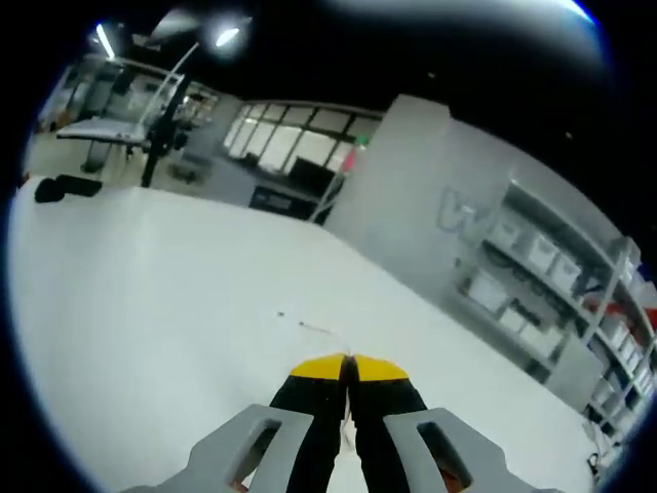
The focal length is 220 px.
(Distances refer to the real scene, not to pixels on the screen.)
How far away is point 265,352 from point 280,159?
14.176 feet

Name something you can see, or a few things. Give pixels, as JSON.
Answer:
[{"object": "dark stand", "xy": [167, 116]}]

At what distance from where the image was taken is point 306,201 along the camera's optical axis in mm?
2577

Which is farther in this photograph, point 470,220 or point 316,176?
point 316,176

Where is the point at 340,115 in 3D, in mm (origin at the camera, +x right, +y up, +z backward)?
(-37, 2499, -3334)

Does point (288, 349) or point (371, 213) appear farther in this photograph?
point (371, 213)

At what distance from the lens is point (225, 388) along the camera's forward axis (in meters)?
0.149

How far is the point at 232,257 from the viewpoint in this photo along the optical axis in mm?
371

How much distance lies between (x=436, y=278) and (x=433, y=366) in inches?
80.29

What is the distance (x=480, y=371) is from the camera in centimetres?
41.4

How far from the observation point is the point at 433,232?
88.64 inches

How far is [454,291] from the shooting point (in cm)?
209.5

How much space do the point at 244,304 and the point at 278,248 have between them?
27.2 cm

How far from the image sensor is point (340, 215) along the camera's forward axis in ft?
9.321

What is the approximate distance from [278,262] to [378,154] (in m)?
2.602

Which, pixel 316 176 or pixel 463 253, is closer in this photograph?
pixel 463 253

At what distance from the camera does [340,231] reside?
2.829 meters

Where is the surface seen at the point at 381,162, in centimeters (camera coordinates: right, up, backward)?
(50.0, 117.9, -258.6)
